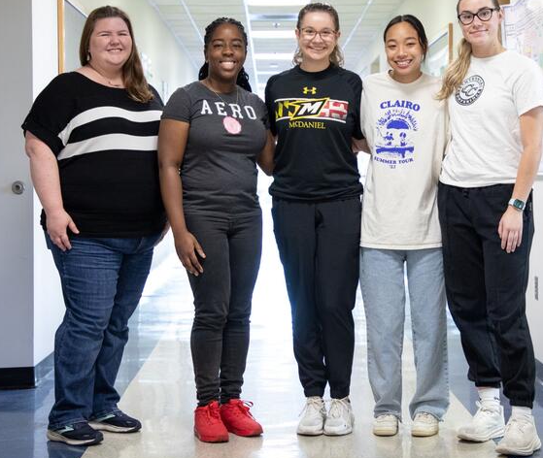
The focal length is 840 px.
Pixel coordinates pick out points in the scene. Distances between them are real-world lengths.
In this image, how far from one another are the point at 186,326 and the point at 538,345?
2175 millimetres

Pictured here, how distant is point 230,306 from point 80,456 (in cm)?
70

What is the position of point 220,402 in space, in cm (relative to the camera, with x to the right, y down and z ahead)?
(-18, 62, 302)

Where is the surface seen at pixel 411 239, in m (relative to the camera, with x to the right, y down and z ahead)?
(0.47, 0.03, 2.82)

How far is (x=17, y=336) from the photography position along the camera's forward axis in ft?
12.3

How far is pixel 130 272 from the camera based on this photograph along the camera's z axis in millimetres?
2939

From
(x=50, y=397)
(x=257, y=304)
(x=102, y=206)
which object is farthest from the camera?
(x=257, y=304)

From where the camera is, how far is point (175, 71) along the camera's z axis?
11.0 meters

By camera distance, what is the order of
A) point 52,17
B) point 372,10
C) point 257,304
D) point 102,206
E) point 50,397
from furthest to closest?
point 372,10 > point 257,304 > point 52,17 > point 50,397 > point 102,206

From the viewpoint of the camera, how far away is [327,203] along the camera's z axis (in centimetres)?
283

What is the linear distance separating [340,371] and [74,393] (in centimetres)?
91

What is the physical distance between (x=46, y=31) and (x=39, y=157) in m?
1.62

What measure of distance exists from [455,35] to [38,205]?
364 cm

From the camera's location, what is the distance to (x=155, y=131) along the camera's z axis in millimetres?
2876

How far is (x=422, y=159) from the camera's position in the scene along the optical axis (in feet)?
9.16

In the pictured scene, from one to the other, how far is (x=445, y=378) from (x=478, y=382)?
113 mm

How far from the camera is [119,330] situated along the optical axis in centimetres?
300

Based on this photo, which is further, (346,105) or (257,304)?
(257,304)

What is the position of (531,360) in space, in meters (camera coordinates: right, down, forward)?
(0.85, 0.43, 2.72)

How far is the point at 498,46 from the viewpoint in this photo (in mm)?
2720

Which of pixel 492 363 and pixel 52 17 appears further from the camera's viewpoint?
pixel 52 17

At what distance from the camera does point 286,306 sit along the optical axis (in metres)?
6.03

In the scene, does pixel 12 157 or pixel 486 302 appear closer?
pixel 486 302
